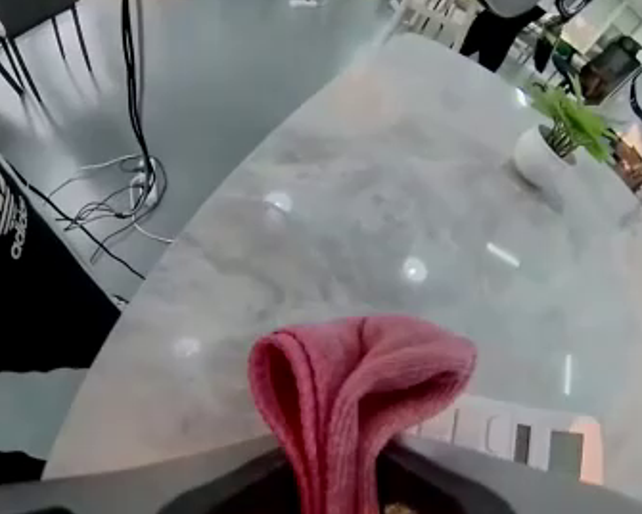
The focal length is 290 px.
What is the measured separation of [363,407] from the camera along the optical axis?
0.266 feet

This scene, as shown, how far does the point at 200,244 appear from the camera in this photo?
0.146 metres

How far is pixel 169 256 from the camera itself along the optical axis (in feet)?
0.460

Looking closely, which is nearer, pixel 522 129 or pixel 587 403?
pixel 587 403

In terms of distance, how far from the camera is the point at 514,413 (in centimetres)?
11.2

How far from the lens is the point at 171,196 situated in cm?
101.3

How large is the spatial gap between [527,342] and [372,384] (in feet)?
0.490

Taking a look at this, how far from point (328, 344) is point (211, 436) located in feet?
0.232

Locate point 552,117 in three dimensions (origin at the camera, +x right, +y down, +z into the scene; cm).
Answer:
(20.2, -13.0, 20.2)

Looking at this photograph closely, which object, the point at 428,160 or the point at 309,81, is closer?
the point at 428,160

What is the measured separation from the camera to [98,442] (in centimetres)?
9.5

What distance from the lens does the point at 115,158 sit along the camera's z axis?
103.3 cm

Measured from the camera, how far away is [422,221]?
0.185m

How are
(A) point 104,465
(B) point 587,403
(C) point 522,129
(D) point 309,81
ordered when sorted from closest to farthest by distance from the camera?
(A) point 104,465, (B) point 587,403, (C) point 522,129, (D) point 309,81

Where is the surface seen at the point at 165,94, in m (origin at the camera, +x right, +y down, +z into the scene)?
(-0.750, -0.788, 1.248)

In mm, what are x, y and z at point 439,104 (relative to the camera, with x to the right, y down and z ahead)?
(117, -157, 265)

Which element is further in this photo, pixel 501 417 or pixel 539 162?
pixel 539 162

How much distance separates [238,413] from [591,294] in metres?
0.300

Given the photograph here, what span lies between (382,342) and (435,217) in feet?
0.405

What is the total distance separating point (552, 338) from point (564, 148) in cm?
17.2

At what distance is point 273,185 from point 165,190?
1030 millimetres

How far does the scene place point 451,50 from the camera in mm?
362

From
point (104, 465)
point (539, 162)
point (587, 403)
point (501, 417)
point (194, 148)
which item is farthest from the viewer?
point (194, 148)
